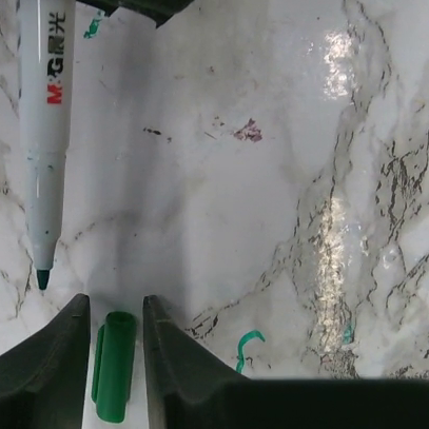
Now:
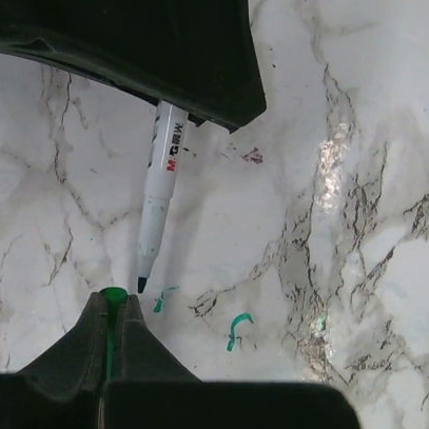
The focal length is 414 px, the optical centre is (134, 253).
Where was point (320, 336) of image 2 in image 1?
[349, 349]
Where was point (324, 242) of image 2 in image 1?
[350, 237]
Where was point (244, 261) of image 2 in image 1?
[247, 270]
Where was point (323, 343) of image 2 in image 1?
[352, 356]
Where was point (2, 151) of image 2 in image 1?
out of view
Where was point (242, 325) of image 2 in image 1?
[252, 344]
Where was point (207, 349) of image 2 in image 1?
hidden
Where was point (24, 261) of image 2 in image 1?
out of view
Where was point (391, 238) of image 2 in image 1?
out of view
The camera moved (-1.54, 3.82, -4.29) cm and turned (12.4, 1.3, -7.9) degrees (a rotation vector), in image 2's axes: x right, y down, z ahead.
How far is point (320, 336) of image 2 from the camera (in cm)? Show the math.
Same point in image 1: (349, 349)
Lens distortion: small
With the camera's turn undone = (349, 349) rotated by (-12.4, -1.3, 7.9) degrees = (332, 479)
Shift in y = 479 - 336 = 143 px
Pixels from centre = 479 - 253 = 226 px
Depth = (focal length × move down - pixels from centre × move ahead) / shift = (414 × 3.82 - 226 × (-4.29)) / 143 = (1581.48 - (-969.54)) / 143 = 2551.02 / 143 = 17.8 cm
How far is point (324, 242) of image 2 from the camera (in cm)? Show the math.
Same point in image 1: (350, 237)
Lens distortion: small
With the camera's turn undone = (350, 237) rotated by (-12.4, -1.3, 7.9) degrees = (337, 357)
Shift in y = 357 - 242 = 115 px
Pixels from centre = 357 - 253 = 104 px
Depth = (focal length × move down - pixels from centre × move ahead) / shift = (414 × 3.82 - 104 × (-4.29)) / 115 = (1581.48 - (-446.16)) / 115 = 2027.64 / 115 = 17.6 cm
